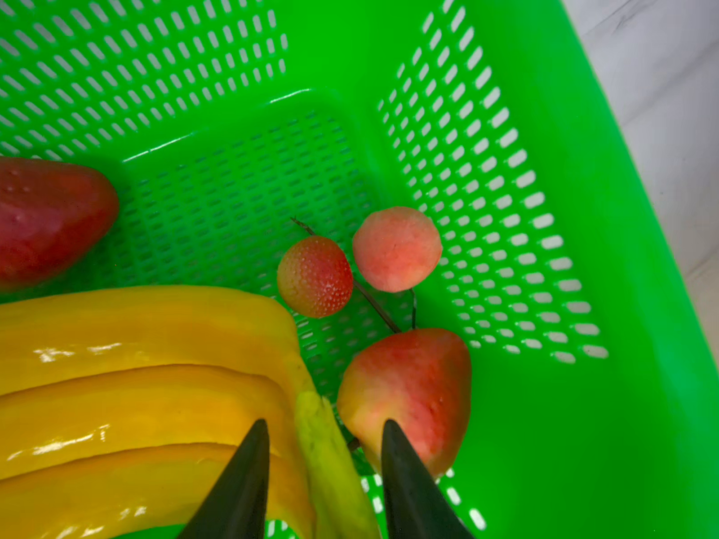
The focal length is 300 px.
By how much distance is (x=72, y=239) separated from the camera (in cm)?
13.7

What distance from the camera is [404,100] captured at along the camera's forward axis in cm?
14.5

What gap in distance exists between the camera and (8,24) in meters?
0.10

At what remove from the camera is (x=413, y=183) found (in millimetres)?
161

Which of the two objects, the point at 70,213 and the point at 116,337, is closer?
the point at 116,337

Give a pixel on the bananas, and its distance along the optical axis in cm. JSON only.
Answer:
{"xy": [92, 373], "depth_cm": 10.9}

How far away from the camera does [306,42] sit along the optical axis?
0.15 m

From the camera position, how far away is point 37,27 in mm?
100

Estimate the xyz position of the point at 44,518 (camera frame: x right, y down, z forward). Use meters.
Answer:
(-0.118, 0.087, 0.102)

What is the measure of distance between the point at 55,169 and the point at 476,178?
0.651ft

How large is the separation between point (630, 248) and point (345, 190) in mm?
125

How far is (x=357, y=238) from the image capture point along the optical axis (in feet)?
0.49

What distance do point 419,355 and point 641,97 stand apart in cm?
21.6

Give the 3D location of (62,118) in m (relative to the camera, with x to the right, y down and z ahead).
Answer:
(-0.144, -0.068, 0.131)

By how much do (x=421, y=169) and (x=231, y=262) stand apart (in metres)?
0.11

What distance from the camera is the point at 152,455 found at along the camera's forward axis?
117mm

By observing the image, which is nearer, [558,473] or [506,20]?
[506,20]

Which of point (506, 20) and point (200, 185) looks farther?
point (200, 185)
